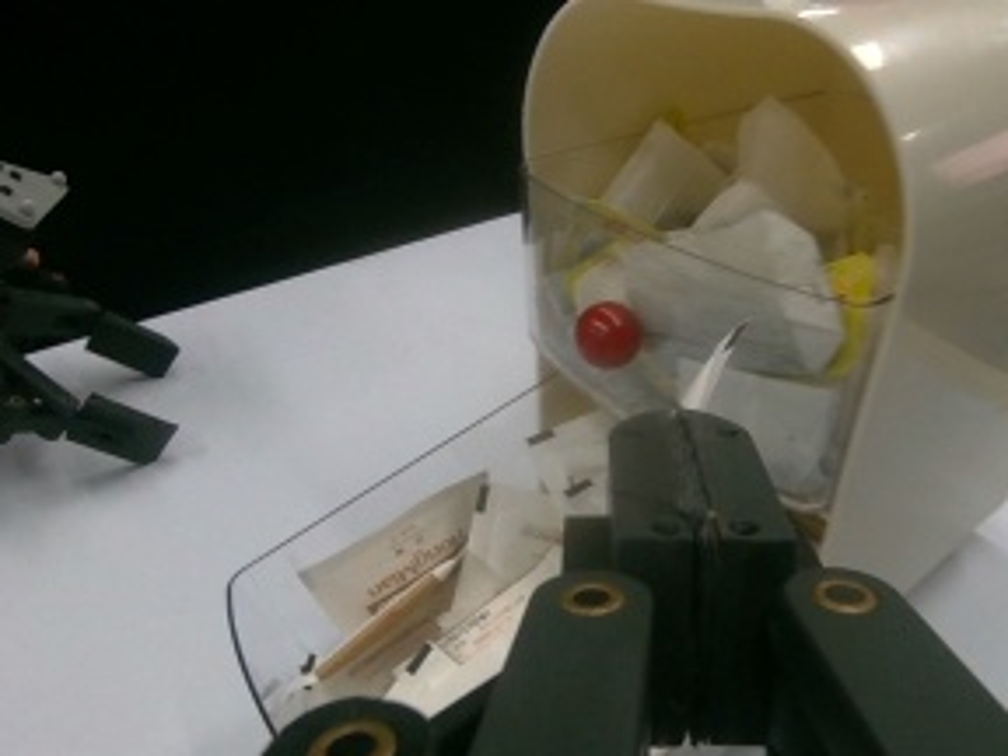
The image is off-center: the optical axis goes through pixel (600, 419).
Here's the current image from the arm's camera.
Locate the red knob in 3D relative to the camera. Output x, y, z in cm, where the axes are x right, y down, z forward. (0.2, -2.2, 18.9)
